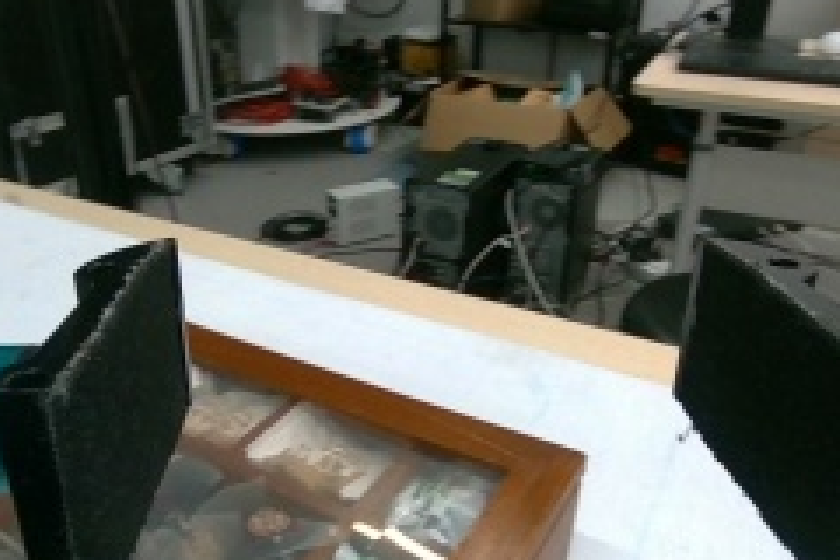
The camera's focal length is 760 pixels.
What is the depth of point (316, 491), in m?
0.299
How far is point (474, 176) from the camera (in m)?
1.743
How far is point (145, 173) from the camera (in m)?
2.509
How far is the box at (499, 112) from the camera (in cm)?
263.0
